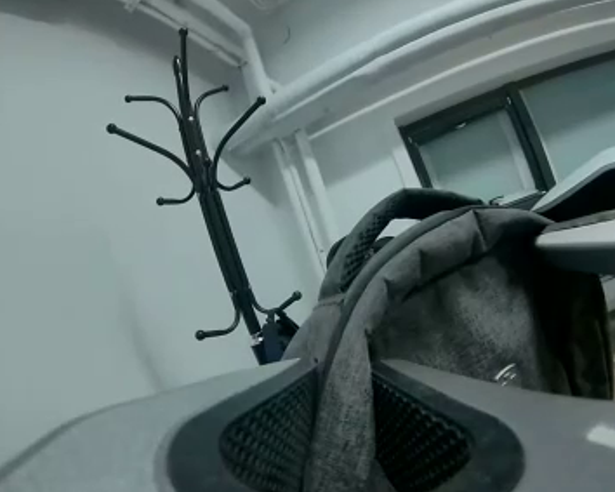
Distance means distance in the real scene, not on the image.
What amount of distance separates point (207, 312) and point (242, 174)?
112.2 cm

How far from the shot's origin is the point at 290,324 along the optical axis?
63.7 centimetres

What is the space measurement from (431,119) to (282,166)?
1.267 metres

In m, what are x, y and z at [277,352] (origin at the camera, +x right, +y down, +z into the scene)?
(-0.073, 0.245, 0.589)

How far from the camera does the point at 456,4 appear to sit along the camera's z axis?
36.40 inches

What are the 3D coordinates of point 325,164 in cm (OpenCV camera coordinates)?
(13.9, -65.6, 203.9)

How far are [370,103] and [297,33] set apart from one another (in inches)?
33.11

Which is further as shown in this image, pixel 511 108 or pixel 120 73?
pixel 511 108

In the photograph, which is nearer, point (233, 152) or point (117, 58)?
point (117, 58)

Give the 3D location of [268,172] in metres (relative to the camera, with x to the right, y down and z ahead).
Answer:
(-0.361, -0.659, 2.327)

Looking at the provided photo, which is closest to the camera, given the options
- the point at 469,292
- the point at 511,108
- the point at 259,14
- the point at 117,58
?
the point at 469,292

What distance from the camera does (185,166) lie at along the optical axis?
59.4cm

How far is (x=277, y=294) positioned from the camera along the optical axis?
193.9cm

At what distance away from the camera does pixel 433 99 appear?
1584mm

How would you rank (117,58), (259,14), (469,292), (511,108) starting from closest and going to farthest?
(469,292) → (117,58) → (511,108) → (259,14)

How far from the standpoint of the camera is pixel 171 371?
1.098 meters

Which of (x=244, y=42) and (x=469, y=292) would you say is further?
(x=244, y=42)

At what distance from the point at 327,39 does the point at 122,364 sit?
7.673ft

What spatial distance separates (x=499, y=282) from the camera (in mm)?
120

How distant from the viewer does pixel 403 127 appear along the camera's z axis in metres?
1.941

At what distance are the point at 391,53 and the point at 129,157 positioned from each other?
155.2 centimetres

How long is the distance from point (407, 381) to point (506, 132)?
240.4cm

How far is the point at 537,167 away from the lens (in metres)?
1.522
